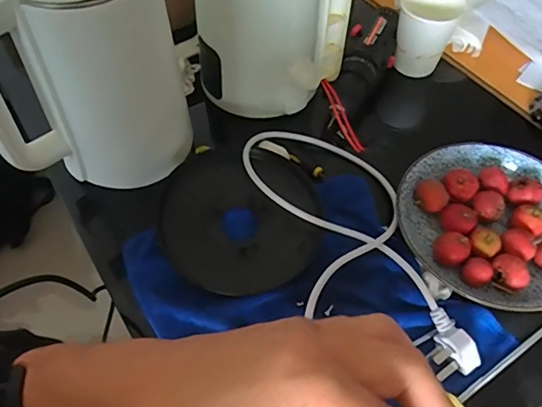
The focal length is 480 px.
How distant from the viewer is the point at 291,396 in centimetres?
18.7

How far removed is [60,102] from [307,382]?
350 mm

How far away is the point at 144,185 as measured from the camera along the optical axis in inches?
19.83

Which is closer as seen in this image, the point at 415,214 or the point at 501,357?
the point at 501,357

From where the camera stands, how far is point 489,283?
17.18 inches

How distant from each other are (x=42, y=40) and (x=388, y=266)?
0.35m

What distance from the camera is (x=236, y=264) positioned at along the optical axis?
440 mm

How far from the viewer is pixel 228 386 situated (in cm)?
19.1

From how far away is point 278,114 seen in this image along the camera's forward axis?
1.877 feet

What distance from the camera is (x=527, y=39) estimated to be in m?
0.61

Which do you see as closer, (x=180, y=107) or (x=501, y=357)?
(x=501, y=357)

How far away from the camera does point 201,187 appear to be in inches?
19.05

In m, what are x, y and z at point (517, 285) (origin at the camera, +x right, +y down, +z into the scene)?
(0.211, 0.070, 0.421)

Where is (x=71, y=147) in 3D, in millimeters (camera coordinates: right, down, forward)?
(-195, -54, 466)

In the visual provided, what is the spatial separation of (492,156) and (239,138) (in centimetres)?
25.8

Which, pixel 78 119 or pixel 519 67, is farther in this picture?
pixel 519 67

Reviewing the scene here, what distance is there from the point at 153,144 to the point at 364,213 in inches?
8.59

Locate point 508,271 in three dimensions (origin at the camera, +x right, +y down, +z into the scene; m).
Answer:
(0.205, 0.059, 0.425)

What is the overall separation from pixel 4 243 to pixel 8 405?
0.78 m

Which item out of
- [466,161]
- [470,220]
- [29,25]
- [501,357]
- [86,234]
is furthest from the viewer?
[86,234]

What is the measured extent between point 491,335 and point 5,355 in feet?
1.22

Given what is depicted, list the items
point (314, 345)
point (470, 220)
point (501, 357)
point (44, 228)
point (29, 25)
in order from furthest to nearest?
point (44, 228), point (470, 220), point (501, 357), point (29, 25), point (314, 345)

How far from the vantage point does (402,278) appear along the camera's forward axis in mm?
437
